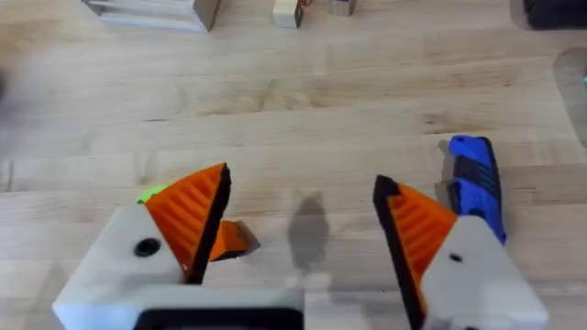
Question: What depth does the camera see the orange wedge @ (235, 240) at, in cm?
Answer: 37.3 cm

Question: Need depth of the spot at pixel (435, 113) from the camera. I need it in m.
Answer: 0.415 m

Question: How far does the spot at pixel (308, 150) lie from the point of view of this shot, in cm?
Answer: 42.4 cm

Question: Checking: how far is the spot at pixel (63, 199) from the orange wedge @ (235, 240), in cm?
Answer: 26.1 cm

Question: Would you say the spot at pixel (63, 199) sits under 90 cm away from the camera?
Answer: yes

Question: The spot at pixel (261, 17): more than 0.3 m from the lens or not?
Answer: yes

